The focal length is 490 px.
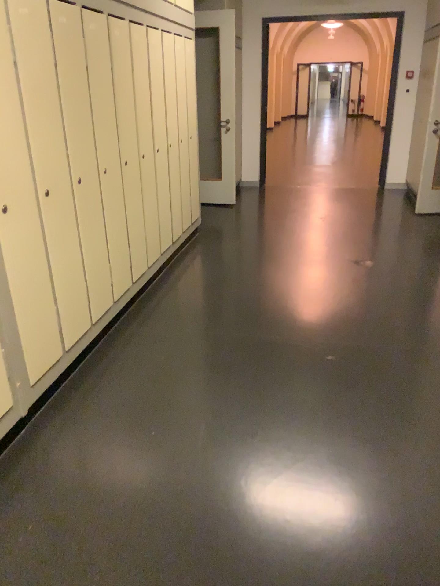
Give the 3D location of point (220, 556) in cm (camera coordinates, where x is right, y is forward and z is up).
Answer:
(0, 156, -87)

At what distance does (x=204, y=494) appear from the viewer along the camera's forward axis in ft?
5.89

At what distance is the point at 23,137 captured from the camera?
6.40 feet

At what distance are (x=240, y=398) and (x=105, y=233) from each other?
1.23 m

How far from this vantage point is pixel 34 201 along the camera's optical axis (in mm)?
2051

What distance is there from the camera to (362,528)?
1644mm

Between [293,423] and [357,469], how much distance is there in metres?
0.35

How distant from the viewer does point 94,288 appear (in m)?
2.71

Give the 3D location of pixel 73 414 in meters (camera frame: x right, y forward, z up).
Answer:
(-0.67, 2.24, -0.59)

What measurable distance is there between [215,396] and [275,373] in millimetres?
368

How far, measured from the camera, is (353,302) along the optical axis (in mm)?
3354

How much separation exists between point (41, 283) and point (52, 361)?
1.34 ft

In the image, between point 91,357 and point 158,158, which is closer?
point 91,357

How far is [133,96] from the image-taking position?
3.03 metres

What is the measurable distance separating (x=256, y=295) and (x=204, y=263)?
79 cm

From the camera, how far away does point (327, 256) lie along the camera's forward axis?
422 cm

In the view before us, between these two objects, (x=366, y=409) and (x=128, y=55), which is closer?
(x=366, y=409)

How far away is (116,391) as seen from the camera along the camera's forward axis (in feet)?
7.91

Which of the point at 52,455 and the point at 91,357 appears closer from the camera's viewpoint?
the point at 52,455

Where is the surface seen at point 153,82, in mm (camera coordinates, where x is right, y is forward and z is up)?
(-455, 3373, 1421)

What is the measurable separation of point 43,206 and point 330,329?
1.80 metres

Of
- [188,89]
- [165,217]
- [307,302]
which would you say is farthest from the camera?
[188,89]

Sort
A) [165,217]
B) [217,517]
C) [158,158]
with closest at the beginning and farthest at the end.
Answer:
[217,517] < [158,158] < [165,217]
